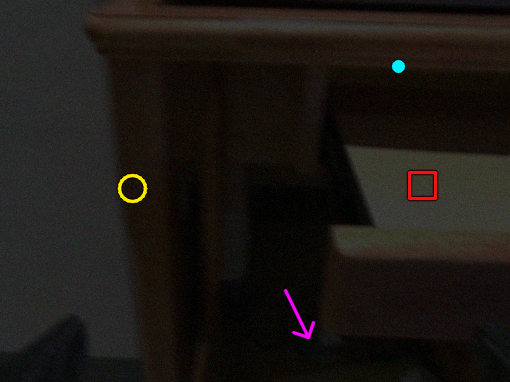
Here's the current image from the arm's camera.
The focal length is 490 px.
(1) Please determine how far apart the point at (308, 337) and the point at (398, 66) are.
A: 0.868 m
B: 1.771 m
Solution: A
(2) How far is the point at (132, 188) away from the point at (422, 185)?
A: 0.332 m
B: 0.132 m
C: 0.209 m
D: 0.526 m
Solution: C
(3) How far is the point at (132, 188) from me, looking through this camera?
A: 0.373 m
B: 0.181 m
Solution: A
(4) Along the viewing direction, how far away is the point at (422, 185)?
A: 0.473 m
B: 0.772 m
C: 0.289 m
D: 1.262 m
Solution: C
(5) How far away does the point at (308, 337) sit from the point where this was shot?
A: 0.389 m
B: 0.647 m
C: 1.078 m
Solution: C
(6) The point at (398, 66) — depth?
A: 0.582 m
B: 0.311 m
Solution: B
